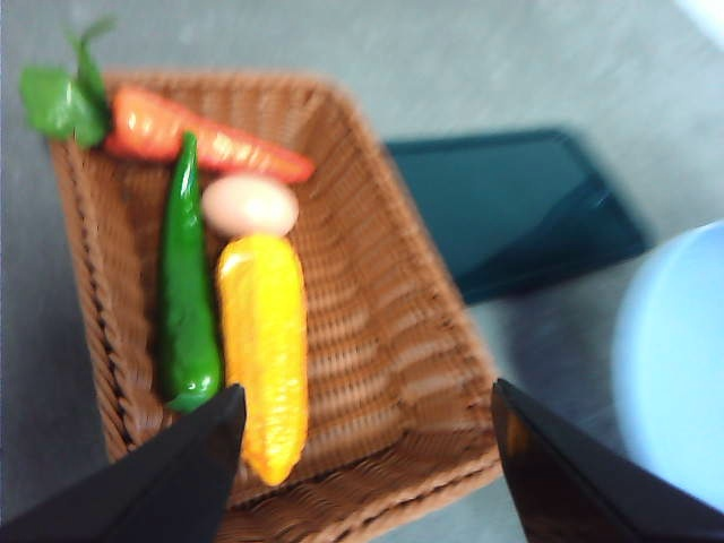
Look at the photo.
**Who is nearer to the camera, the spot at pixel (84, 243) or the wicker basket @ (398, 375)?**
spot at pixel (84, 243)

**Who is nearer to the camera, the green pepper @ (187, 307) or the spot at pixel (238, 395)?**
spot at pixel (238, 395)

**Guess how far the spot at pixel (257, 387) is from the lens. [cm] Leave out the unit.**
26.4

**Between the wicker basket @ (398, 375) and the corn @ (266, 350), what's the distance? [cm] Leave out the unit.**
9.9

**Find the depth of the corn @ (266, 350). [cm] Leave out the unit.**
27.2

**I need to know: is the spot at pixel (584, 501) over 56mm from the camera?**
yes

